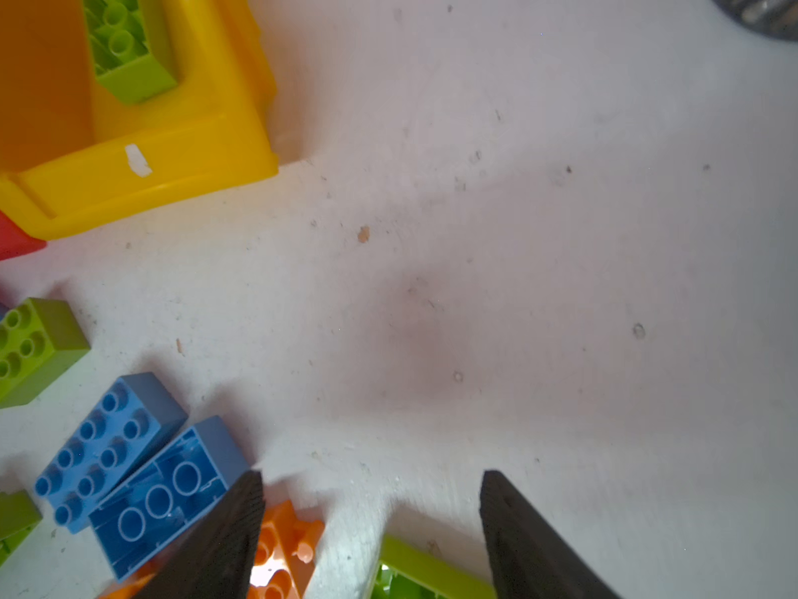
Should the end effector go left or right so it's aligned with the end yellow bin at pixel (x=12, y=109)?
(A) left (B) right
A
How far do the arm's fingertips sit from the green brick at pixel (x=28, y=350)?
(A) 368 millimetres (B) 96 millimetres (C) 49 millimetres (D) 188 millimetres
D
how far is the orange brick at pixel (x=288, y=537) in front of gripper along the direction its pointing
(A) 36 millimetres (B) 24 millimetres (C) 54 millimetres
B
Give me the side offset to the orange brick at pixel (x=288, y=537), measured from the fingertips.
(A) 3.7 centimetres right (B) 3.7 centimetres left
B
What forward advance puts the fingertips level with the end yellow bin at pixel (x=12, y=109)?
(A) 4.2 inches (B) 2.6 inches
A
